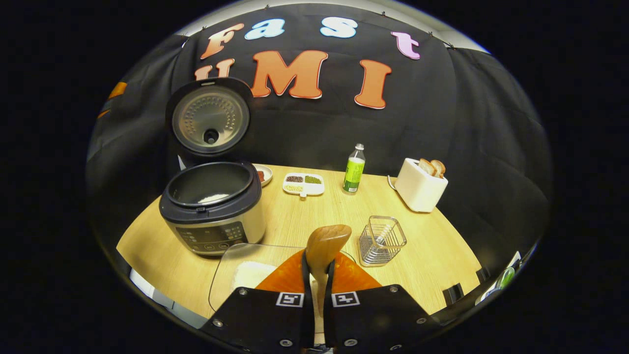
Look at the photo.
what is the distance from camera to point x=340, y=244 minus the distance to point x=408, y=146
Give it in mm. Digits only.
-634
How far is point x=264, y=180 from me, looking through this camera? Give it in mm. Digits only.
614
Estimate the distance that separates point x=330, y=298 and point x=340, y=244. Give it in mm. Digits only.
48
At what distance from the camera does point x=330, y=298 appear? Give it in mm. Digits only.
62
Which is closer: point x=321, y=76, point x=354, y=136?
point x=321, y=76
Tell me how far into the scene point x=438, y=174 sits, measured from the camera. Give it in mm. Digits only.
445
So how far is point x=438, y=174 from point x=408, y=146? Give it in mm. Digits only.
353
